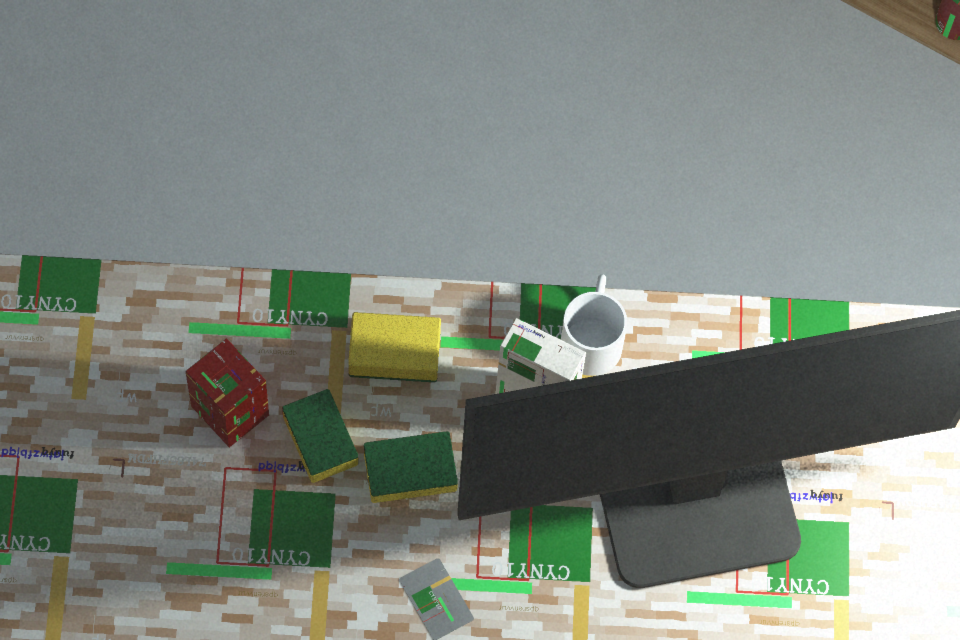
Input: i need the depth for the spot at pixel (255,264)
Options: 4.46 m | 7.93 m
Output: 4.46 m
Input: Length of the straight line joining the monitor seen at (707,440) and the sponge seen at (320,435)?
Options: 0.29 m | 0.49 m | 1.43 m | 0.83 m
Output: 0.49 m
Input: the depth at the sponge seen at (320,435)?
Options: 3.47 m | 6.25 m
Output: 3.47 m
Input: Measure the spot at pixel (951,539) to the mug seen at (596,328), straight line.
Options: 1.06 m | 0.49 m
Output: 0.49 m
